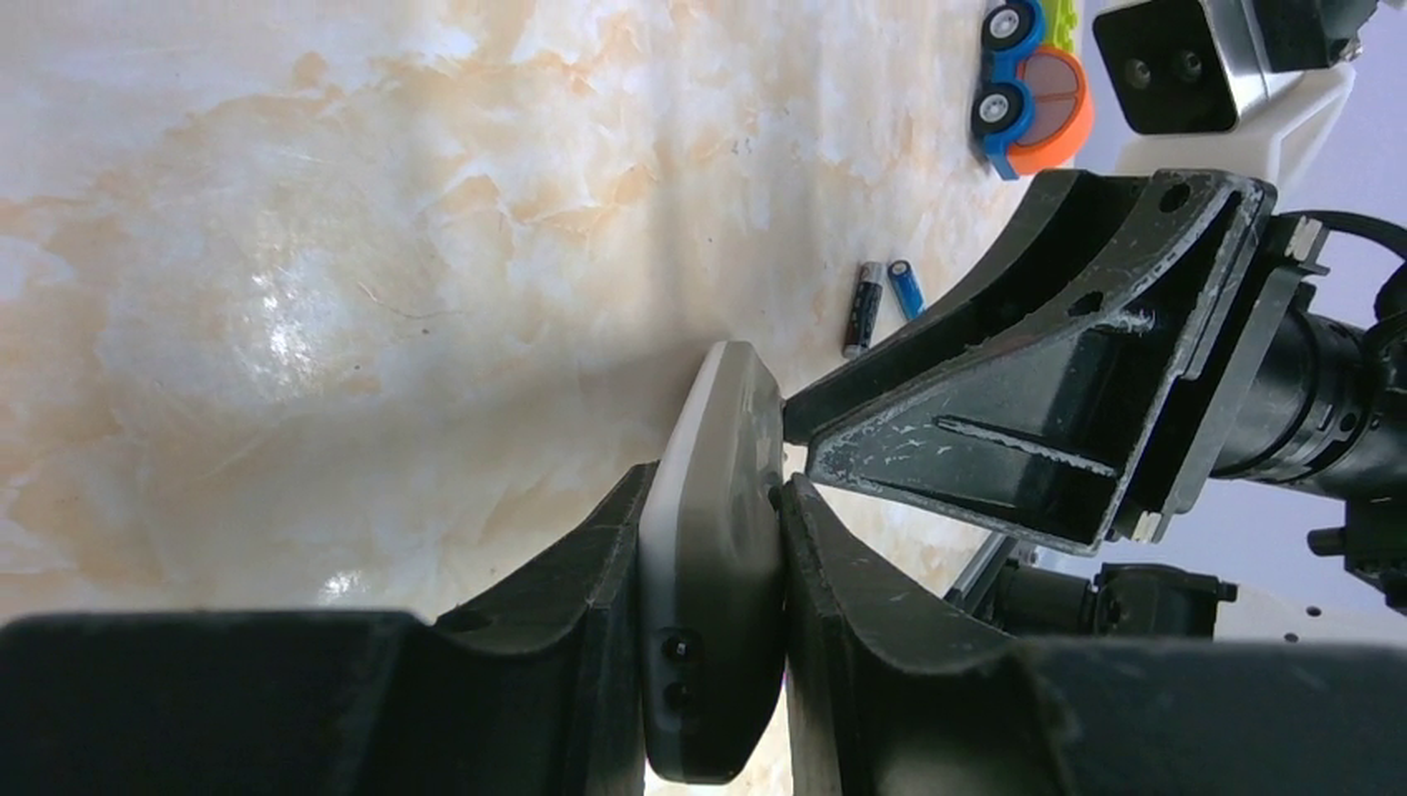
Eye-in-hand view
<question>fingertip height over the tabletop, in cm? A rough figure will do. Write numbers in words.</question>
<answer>five centimetres</answer>
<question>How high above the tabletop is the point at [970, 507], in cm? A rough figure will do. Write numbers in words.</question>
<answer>eight centimetres</answer>
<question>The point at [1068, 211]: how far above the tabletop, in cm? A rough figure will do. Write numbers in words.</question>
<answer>nine centimetres</answer>
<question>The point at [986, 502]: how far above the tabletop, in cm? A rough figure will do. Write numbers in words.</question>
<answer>eight centimetres</answer>
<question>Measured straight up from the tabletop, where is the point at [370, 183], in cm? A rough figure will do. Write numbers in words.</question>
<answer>zero centimetres</answer>
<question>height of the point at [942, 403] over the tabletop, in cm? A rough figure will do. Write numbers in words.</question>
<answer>seven centimetres</answer>
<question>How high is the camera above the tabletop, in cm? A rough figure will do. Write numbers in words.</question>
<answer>thirteen centimetres</answer>
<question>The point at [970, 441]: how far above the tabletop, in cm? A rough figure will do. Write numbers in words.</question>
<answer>eight centimetres</answer>
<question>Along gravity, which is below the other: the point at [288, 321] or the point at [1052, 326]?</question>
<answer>the point at [288, 321]</answer>
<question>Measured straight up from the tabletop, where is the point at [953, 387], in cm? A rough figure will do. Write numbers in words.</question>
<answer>eight centimetres</answer>
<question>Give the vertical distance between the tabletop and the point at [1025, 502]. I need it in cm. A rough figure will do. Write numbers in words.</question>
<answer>nine centimetres</answer>
